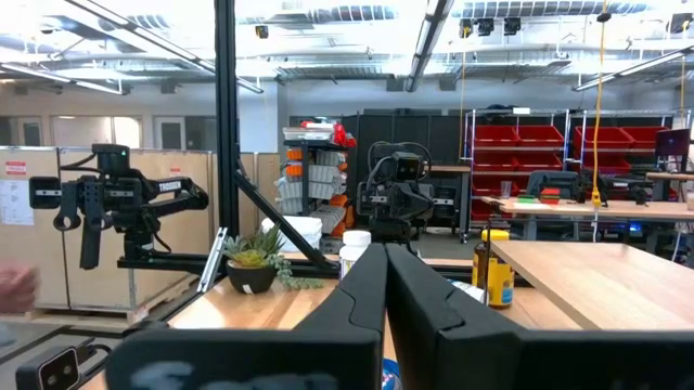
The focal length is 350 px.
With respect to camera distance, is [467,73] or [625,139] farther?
[467,73]

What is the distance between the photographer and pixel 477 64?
4533 mm

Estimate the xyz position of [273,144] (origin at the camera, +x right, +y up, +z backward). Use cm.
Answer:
(-108.8, 76.1, -511.7)

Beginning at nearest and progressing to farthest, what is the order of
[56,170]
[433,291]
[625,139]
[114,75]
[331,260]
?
1. [433,291]
2. [331,260]
3. [56,170]
4. [625,139]
5. [114,75]

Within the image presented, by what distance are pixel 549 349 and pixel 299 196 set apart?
280.9 centimetres

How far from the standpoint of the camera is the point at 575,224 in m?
3.21

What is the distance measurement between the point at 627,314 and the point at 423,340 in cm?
32.3

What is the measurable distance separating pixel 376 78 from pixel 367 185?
4637 millimetres

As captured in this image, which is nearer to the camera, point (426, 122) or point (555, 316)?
point (555, 316)

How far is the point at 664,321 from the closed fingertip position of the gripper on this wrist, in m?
0.31

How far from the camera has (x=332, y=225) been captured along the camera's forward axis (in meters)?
3.03

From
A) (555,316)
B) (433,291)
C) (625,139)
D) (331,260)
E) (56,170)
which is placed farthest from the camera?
(625,139)

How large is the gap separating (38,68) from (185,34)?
220.3 cm

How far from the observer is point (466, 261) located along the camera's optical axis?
34.01 inches

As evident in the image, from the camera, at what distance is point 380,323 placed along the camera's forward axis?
60 mm

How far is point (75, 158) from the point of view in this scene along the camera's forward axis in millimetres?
2071

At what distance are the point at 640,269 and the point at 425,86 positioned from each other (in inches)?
191.13

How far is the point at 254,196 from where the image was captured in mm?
768

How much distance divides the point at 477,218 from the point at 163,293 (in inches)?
134.94

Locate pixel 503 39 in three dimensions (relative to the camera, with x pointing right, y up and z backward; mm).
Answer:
(1900, 1927, -4268)

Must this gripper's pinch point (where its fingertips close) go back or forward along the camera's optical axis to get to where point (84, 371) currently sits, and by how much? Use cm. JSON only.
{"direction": "forward", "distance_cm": 34.0}

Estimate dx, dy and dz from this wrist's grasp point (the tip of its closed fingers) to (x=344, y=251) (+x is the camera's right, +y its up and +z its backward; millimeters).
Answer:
(-18, -81, -524)

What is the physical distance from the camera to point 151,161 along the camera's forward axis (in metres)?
2.29

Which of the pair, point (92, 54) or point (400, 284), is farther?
point (92, 54)

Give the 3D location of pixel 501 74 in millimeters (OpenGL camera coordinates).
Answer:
(2066, 1657, -4715)

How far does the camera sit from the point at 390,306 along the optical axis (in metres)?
0.09

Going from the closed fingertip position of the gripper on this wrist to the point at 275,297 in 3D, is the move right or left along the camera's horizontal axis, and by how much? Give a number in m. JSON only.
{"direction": "left", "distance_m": 0.150}
